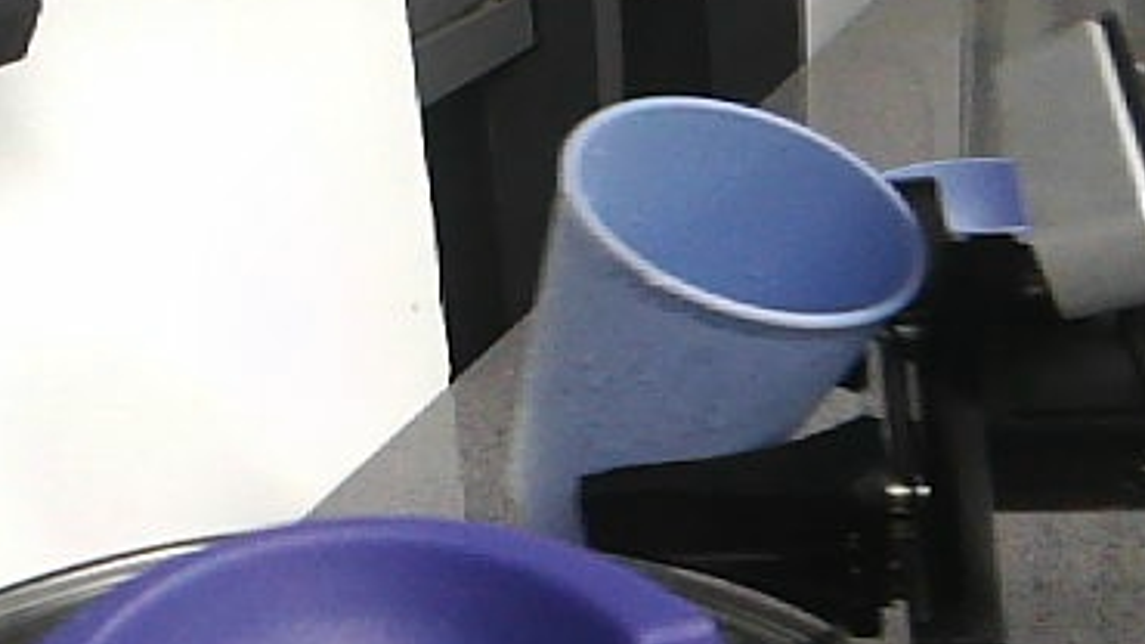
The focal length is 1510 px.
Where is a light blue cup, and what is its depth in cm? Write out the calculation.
Location: (731, 258)
Opposite edges: (538, 300), (855, 358)
Apparent size = √((855 − 538)² + (358 − 300)²) = 322 px
True size ≈ 7.7 cm
Distance = focal length × true size / apparent size = 1510 × 7.7 / 322 = 36.1 cm
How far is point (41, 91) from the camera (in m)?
0.606
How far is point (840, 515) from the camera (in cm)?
34.3
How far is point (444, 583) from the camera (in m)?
0.107
